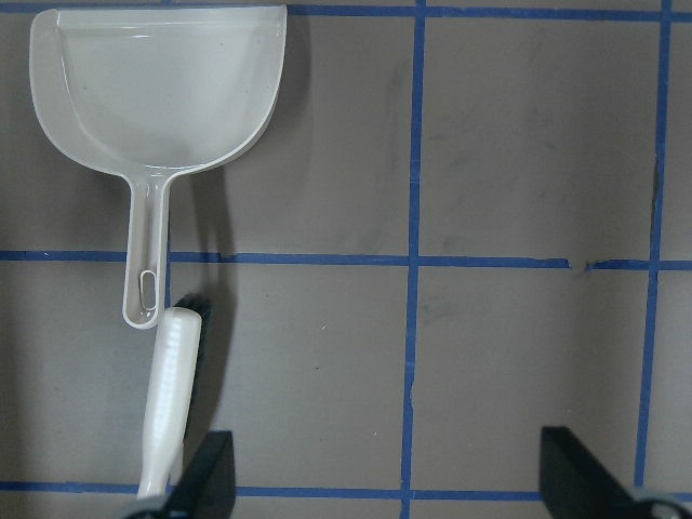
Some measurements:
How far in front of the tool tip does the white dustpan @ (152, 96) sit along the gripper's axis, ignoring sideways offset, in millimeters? about 338 millimeters
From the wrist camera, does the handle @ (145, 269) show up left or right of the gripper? left
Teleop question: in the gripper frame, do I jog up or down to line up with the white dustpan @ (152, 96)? up
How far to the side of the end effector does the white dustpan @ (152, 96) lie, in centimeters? left by 20.1 centimeters
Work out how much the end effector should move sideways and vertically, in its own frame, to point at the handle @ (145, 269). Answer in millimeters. left by 183 millimeters and up by 24 millimeters
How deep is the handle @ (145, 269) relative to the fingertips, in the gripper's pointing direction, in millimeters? about 259 millimeters
